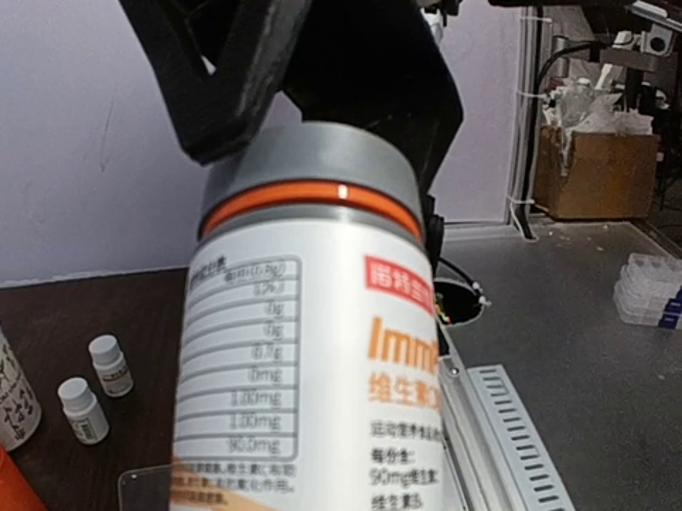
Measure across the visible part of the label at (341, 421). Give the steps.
Real size ≈ 4.5 cm
Edge pixels: (176, 421), (440, 421)
Apparent size = 440 - 176 = 264 px
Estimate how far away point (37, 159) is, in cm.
63.6
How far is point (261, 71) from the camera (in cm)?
8.0
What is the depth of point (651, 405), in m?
0.376
